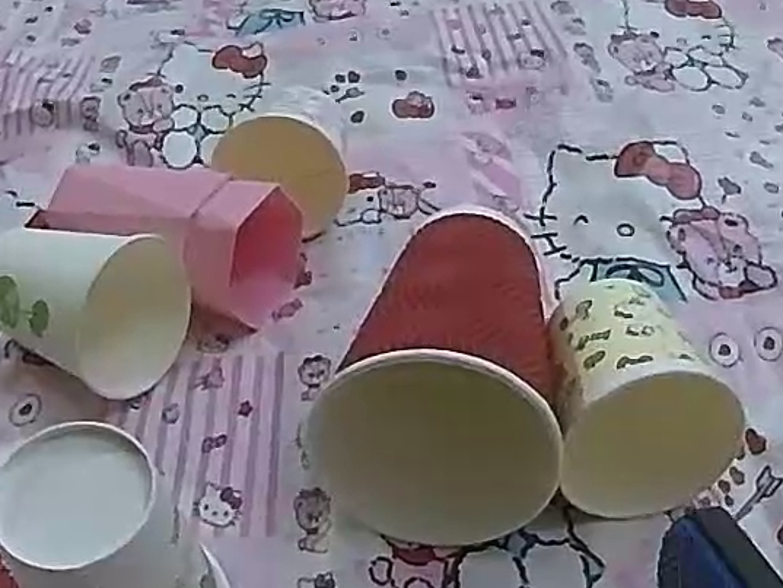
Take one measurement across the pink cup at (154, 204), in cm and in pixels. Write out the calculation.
Physical size: about 12.7 cm
Edges: (75, 166), (297, 274)
Apparent size = sqrt((297 - 75)^2 + (274 - 166)^2) = 247 px
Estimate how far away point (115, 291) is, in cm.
36.3
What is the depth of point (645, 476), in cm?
29.8
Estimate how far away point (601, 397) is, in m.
0.279
